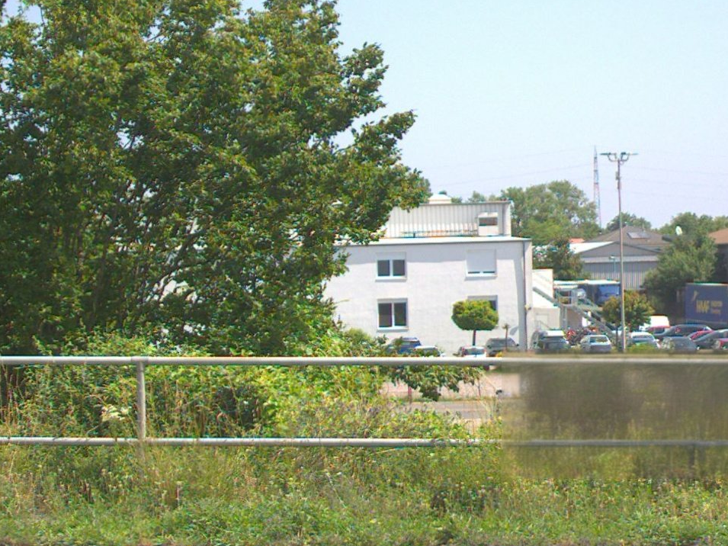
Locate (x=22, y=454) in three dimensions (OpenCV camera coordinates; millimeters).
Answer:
(-2536, 1343, 19468)

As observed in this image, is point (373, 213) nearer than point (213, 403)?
No

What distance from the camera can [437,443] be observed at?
1903 centimetres

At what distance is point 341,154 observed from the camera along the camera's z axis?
22.1m

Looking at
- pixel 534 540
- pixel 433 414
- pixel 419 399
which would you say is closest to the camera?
pixel 534 540

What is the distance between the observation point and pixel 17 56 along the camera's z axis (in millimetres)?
22314

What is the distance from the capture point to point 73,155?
70.4 feet

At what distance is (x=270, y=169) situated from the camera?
21.7 meters

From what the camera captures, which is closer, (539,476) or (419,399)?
(539,476)

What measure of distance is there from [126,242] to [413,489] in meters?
4.67

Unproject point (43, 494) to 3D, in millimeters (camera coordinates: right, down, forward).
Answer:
(-2031, 1400, 16631)

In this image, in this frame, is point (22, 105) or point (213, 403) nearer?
point (213, 403)

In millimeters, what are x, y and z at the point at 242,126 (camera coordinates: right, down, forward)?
(-1154, -1383, 24926)

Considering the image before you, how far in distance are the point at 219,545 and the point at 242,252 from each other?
7.88 m

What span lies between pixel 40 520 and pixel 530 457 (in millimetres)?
4051

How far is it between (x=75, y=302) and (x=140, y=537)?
5.40m

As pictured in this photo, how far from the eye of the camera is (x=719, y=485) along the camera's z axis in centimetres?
1908

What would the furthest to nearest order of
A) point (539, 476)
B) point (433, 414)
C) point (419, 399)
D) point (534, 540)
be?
point (419, 399)
point (433, 414)
point (539, 476)
point (534, 540)

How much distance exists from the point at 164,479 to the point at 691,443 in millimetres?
3857

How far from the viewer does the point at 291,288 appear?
896 inches

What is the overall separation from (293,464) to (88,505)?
1536 millimetres

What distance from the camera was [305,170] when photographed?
2197 centimetres

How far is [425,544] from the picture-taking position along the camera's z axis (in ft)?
52.5
